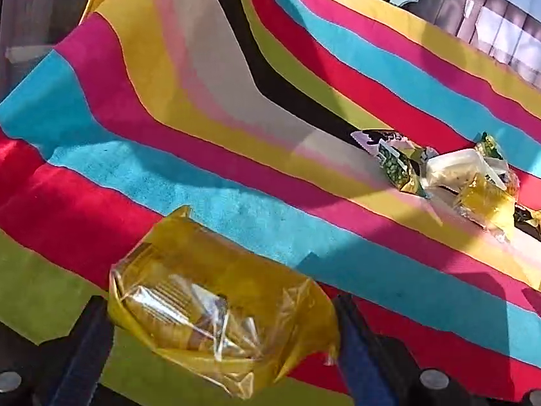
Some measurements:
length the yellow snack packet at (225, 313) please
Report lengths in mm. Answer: Roughly 52 mm at its longest.
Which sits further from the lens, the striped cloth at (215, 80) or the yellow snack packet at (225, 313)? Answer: Farther: the striped cloth
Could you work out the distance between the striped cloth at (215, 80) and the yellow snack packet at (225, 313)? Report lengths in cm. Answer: approx 31.0 cm
